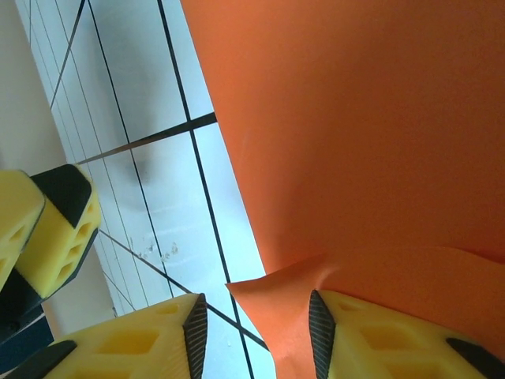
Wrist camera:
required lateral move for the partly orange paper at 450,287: right
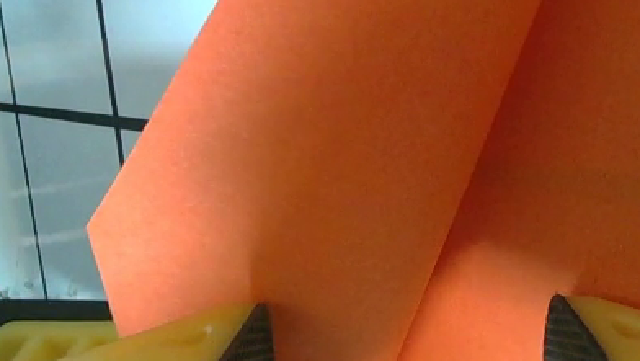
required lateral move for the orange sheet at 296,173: left
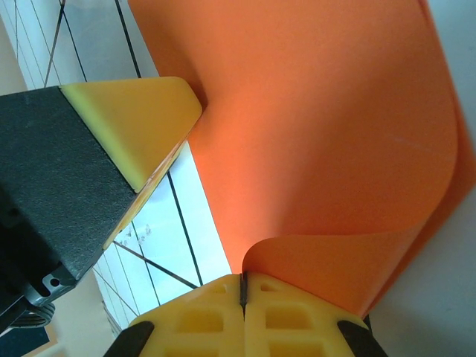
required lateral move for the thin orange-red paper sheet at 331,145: right
